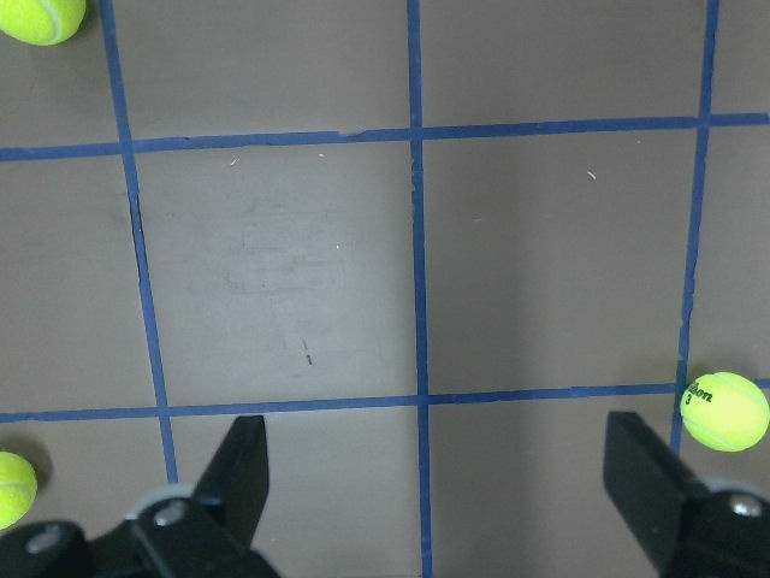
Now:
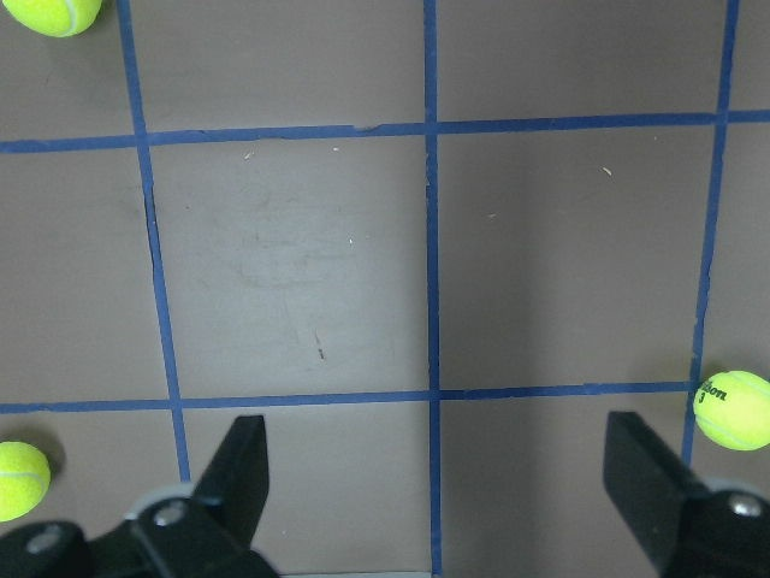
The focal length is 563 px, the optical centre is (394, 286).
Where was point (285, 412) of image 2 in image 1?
[274, 418]
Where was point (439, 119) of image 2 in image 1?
[424, 125]
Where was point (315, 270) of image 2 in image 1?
[302, 276]
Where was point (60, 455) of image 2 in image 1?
[47, 465]
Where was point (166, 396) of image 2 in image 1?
[154, 404]
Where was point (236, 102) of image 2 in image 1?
[221, 109]
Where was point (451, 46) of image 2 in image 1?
[435, 52]
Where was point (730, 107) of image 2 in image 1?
[712, 111]
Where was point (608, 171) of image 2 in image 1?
[592, 175]
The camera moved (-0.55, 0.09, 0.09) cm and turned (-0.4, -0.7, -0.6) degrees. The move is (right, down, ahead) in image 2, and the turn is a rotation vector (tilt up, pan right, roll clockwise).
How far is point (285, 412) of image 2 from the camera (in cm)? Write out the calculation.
Same point in image 1: (274, 418)
Lens distortion: small
Without the rotation = (274, 418) rotated by (0.4, 0.7, 0.6) degrees = (280, 412)
Shift in x = 280 - 285 = -5 px, too small to triangulate
Estimated depth ≈ 52.3 cm
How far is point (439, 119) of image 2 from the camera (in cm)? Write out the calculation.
Same point in image 1: (424, 125)
Lens distortion: small
Without the rotation = (424, 125) rotated by (0.4, 0.7, 0.6) degrees = (433, 121)
Shift in x = 433 - 439 = -6 px, too small to triangulate
Estimated depth ≈ 46.2 cm
